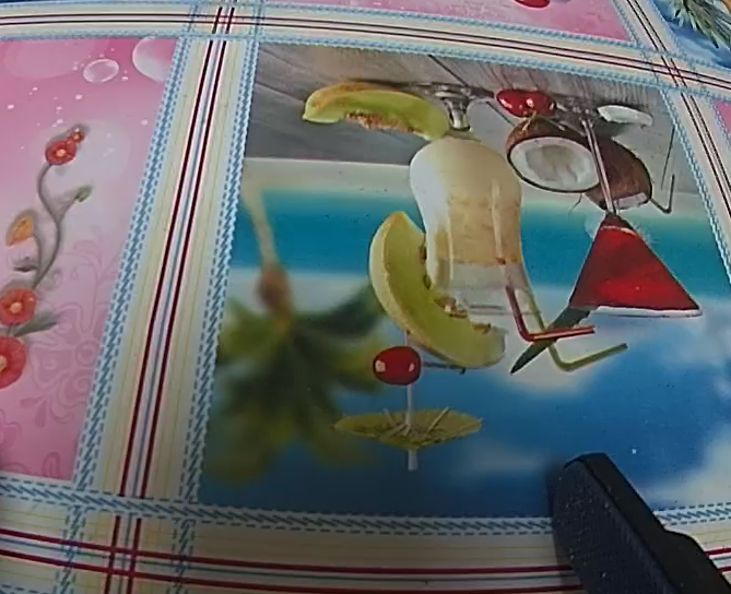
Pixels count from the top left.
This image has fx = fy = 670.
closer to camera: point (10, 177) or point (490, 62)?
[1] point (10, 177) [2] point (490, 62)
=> 1
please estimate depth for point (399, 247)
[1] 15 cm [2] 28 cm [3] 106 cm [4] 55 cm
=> 1
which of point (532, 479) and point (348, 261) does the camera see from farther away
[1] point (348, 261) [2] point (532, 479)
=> 1
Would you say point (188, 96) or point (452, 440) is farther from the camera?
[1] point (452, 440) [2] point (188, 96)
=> 2
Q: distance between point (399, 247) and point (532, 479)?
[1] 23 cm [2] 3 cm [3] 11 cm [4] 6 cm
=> 4
